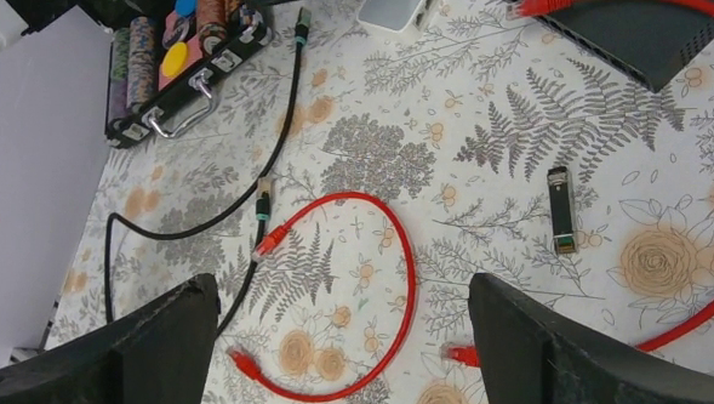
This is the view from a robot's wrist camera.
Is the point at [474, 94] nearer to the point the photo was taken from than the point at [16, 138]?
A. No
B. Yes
B. Yes

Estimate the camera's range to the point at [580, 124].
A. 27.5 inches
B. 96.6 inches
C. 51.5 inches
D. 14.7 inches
D. 14.7 inches

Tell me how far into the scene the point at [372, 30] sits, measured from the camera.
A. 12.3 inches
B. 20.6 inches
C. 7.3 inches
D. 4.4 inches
B. 20.6 inches

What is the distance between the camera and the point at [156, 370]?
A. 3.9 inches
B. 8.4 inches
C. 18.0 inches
A. 3.9 inches

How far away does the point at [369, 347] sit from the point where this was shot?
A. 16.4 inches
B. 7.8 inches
A. 16.4 inches

